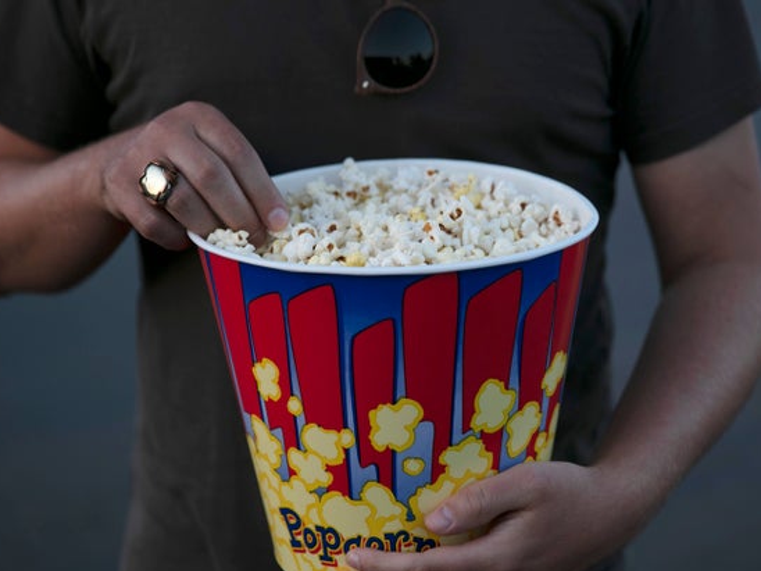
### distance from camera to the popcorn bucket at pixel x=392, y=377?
103.3 cm

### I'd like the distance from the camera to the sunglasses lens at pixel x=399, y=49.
115.2 cm

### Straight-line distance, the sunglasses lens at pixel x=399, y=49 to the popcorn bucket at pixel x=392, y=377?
23.0 cm

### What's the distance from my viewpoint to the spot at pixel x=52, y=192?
118.5 cm

